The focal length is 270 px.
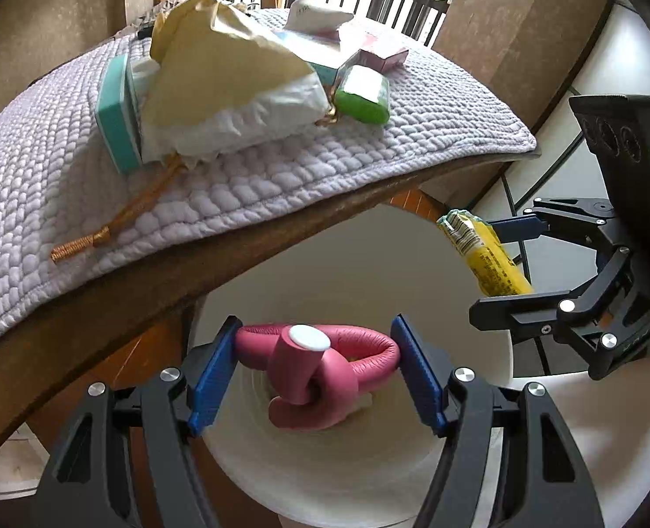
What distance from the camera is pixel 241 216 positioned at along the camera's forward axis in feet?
0.328

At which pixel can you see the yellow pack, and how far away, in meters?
[488,256], 0.118 meters

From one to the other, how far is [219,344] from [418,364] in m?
0.064

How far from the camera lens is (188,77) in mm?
84

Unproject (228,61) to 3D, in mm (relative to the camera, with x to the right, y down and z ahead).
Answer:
(-41, -87, 86)

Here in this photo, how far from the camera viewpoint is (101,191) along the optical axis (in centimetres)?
9.1

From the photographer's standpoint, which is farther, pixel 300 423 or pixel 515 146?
pixel 515 146

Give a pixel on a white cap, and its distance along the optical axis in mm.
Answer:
[309, 338], 75 mm

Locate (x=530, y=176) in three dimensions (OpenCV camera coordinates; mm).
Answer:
(797, -330, 780)

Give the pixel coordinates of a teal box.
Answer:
(118, 114)

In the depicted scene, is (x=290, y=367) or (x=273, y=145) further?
(x=273, y=145)

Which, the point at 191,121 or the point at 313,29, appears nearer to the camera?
the point at 191,121

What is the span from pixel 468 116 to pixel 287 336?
0.799ft

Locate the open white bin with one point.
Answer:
(340, 474)

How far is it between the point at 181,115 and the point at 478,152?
0.637 ft

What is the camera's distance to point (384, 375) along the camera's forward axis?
3.27 inches

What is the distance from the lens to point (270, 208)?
104 millimetres

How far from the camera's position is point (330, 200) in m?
0.117

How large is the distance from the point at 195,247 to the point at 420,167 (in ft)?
0.405

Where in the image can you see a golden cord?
(112, 231)

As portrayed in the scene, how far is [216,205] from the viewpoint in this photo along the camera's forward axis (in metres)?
0.100

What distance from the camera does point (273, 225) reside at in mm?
105
